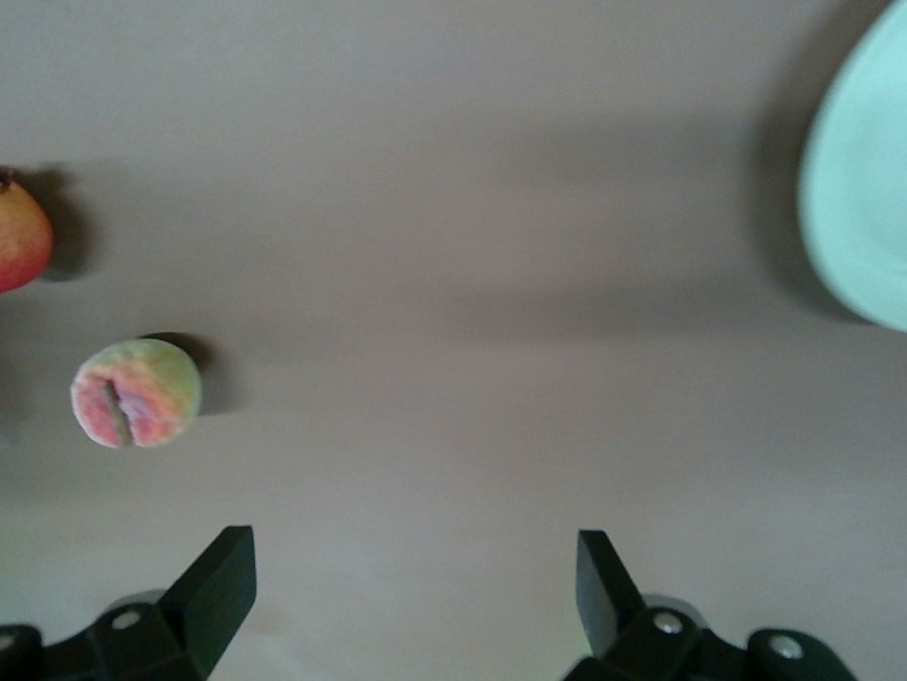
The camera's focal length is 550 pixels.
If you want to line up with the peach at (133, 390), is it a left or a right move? left
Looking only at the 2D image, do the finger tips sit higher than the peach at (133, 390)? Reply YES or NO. NO
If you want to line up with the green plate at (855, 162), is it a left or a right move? right
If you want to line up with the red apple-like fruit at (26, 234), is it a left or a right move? left
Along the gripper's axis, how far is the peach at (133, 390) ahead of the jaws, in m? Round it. 0.19
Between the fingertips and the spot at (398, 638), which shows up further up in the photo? the fingertips
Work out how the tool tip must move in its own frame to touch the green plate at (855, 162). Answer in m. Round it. right by 0.24, up by 0.14, forward by 0.16
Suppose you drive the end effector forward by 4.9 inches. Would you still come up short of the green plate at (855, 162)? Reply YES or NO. YES
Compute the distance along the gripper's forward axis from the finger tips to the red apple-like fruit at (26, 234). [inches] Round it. 7
